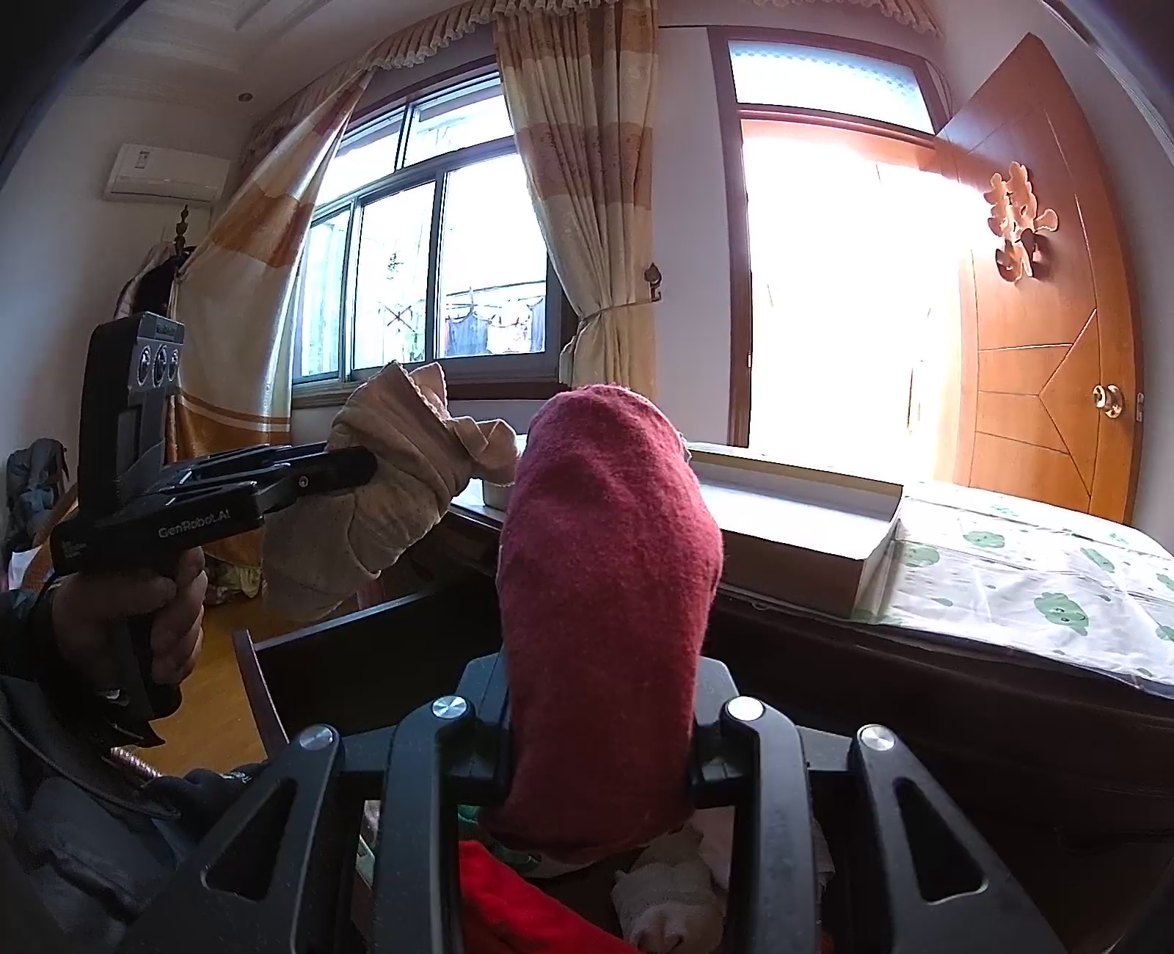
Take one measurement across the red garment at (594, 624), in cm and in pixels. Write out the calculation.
Real size ≈ 3.6 cm
Edges: (501, 612), (702, 638)
Size in the image = √((702 − 501)² + (638 − 612)²) = 203 px
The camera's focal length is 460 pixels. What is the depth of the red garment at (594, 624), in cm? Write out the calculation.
Distance = focal length × real size ÷ size in the image = 460 × 3.6 ÷ 203 = 8.2 cm
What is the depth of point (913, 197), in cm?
121.2
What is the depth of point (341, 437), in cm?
21.1
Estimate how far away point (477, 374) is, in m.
1.32
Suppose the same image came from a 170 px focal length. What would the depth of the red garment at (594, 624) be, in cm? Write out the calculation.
Distance = focal length × real size ÷ size in the image = 170 × 3.6 ÷ 203 = 3.0 cm
